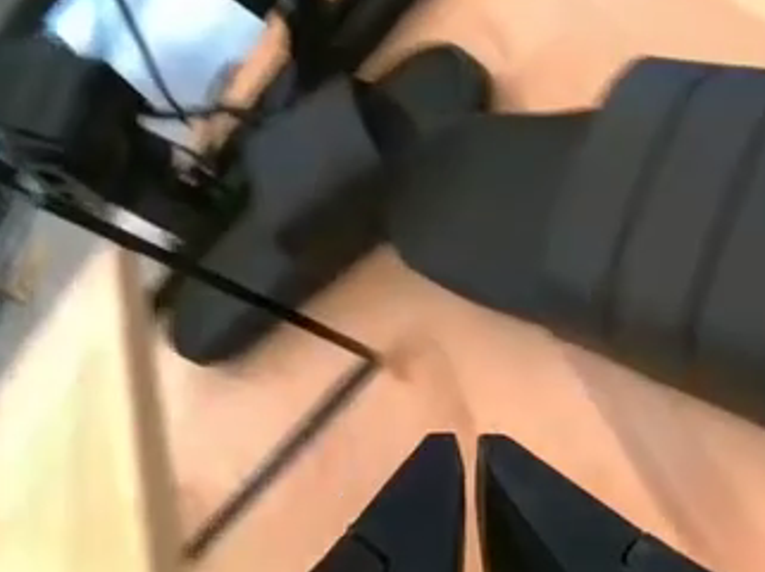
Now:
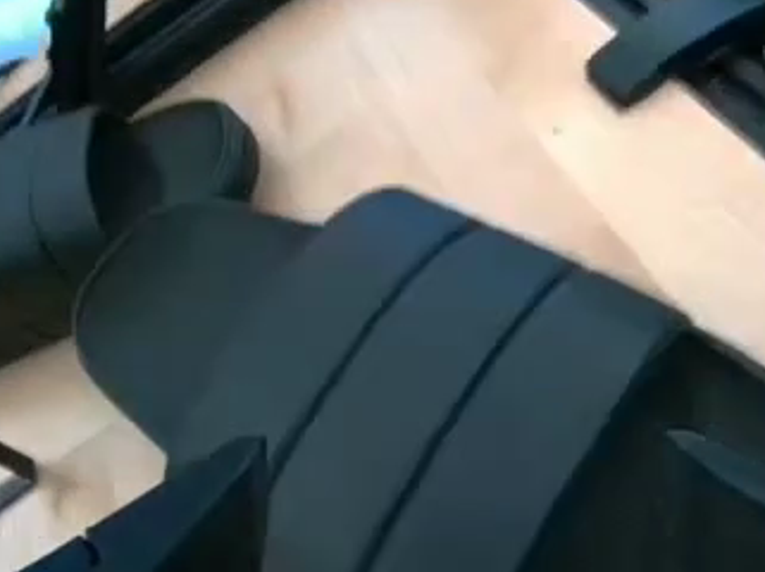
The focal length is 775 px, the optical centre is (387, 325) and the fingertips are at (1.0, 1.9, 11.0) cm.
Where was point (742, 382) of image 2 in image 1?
out of view
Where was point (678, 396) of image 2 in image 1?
out of view
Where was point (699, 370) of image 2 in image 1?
out of view
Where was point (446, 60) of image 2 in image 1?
out of view
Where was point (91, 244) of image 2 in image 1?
[378, 179]
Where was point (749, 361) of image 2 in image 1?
out of view
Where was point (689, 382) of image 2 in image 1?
out of view
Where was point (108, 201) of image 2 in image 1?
[382, 143]
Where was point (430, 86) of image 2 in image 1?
out of view
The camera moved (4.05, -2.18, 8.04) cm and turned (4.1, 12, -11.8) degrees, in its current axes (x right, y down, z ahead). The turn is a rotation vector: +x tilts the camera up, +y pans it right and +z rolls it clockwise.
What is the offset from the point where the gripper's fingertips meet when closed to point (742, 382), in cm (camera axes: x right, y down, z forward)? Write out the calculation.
Same point in image 1: out of view, so can't triangulate
Estimated depth ~ 15.5 cm
Right of the camera = (x - centre x) * depth / focal length = (742 - 387) * 15.5 / 775 = 7.1 cm
Down from the camera = (y - centre y) * depth / focal length = (382 - 325) * 15.5 / 775 = 1.1 cm
Offset = (right, down, depth) - fingertips = (7.1, 1.1, 15.5) - (1.0, 1.9, 11.0) = (6.1, -0.8, 4.5) cm
Would the fingertips close on that exact spot? no
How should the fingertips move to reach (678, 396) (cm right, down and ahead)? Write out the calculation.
Same point in image 1: out of view, so can't triangulate
Estimated depth ~ 15.7 cm
Right of the camera = (x - centre x) * depth / focal length = (678 - 387) * 15.7 / 775 = 5.9 cm
Down from the camera = (y - centre y) * depth / focal length = (396 - 325) * 15.7 / 775 = 1.4 cm
Offset = (right, down, depth) - fingertips = (5.9, 1.4, 15.7) - (1.0, 1.9, 11.0) = (4.9, -0.5, 4.7) cm
Would the fingertips close on that exact spot? no
